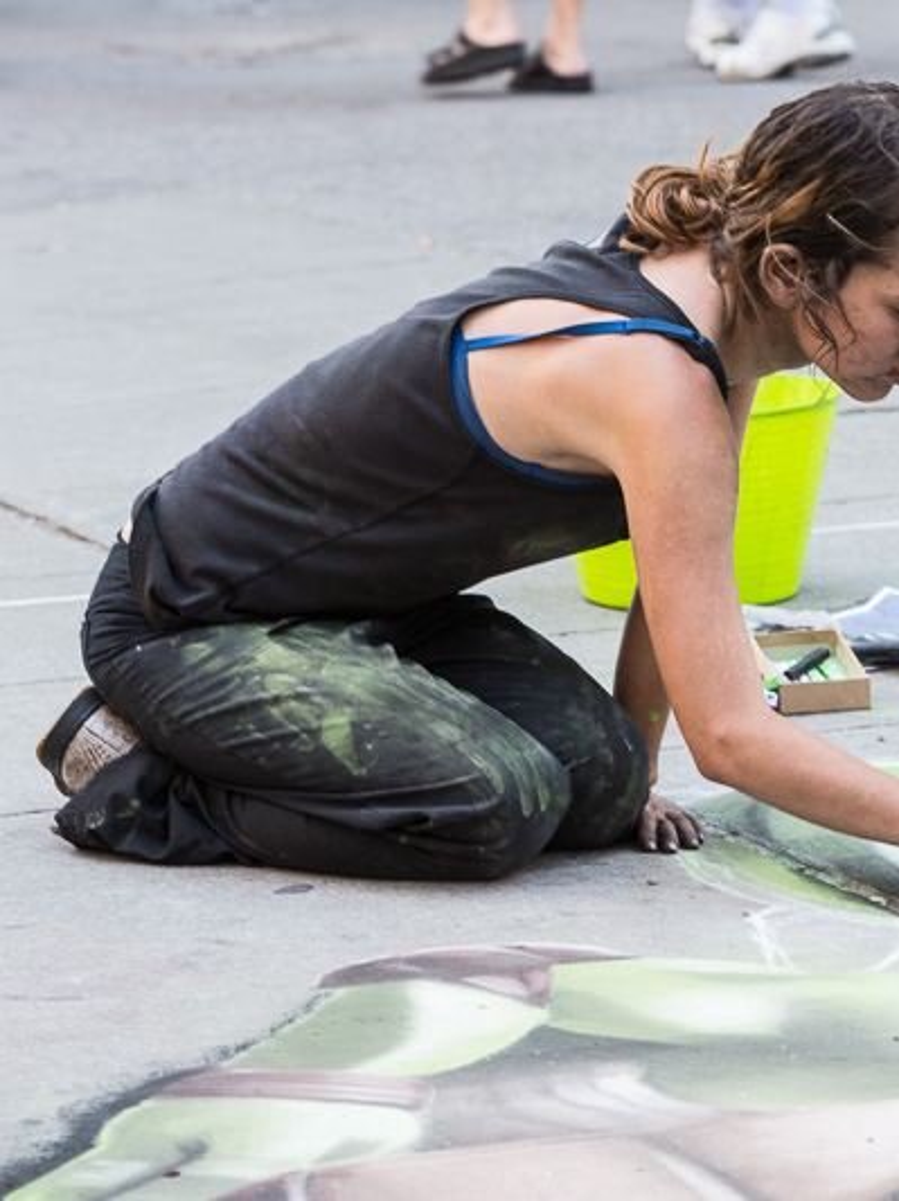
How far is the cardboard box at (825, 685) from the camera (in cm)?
768.7
